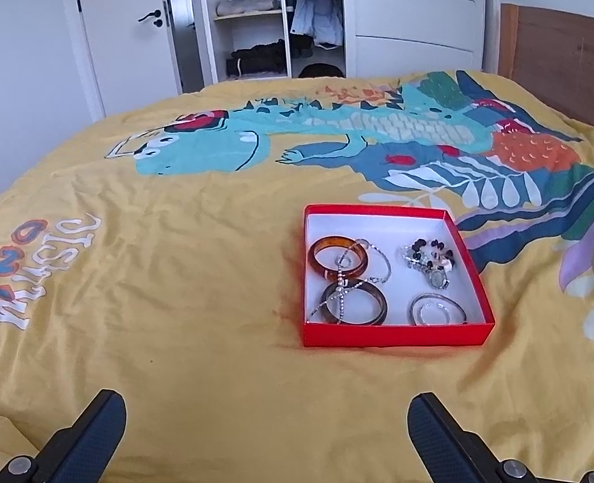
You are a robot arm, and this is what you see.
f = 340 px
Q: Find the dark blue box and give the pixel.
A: No dark blue box visible
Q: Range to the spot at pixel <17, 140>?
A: 149.4 cm
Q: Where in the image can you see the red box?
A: <393, 334>
